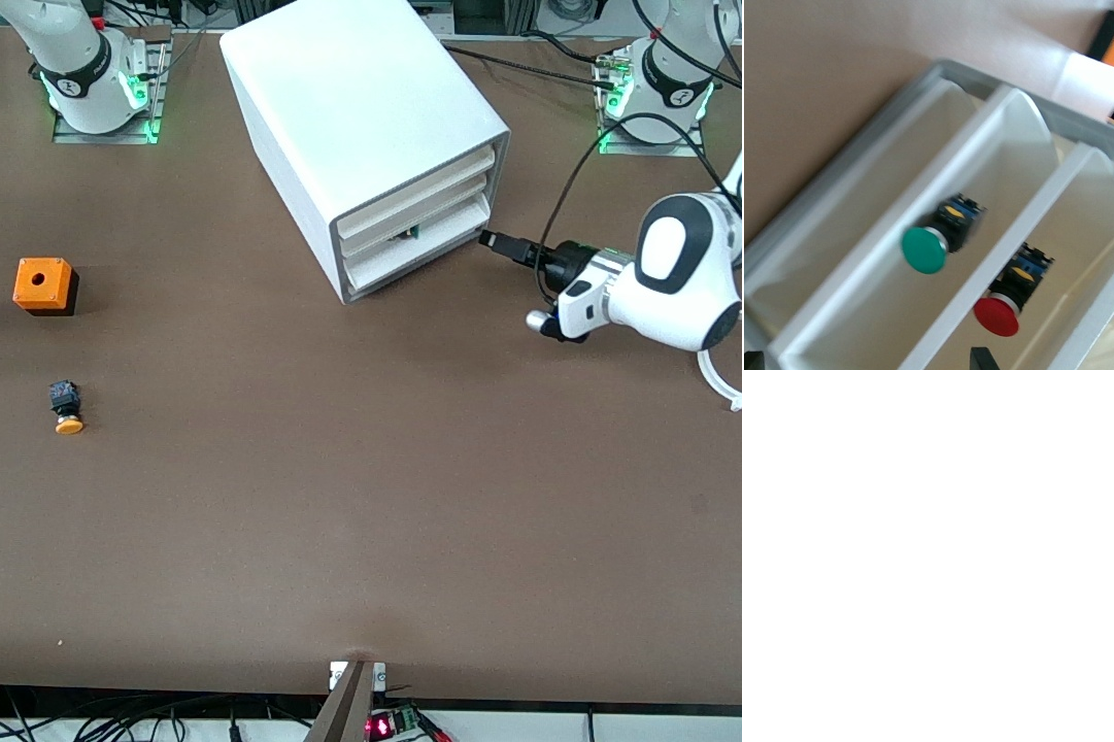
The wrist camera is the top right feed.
The gap between the jaw tips and the red-capped button at [997, 315] is about 13 cm.
